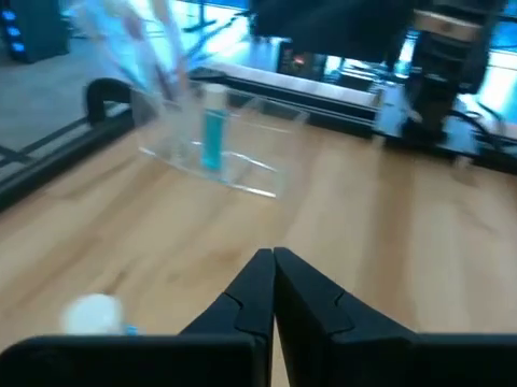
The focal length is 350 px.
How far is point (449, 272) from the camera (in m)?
0.303
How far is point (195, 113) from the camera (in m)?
0.375
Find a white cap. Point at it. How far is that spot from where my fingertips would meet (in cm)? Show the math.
Where the fingertips would meet: at (275, 257), depth ≈ 11.0 cm
White cap: at (94, 315), depth ≈ 14.9 cm
Forward = object depth − fingertip depth = 14.9 − 11.0 = 3.9 cm
Right of the fingertips ≈ -7.4 cm
Down from the fingertips ≈ 3.2 cm
Straight-line distance = √(forward² + right² + down²) = √(3.9² + (-7.4)² + 3.2²) = 9.0 cm
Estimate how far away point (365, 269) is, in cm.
30.0
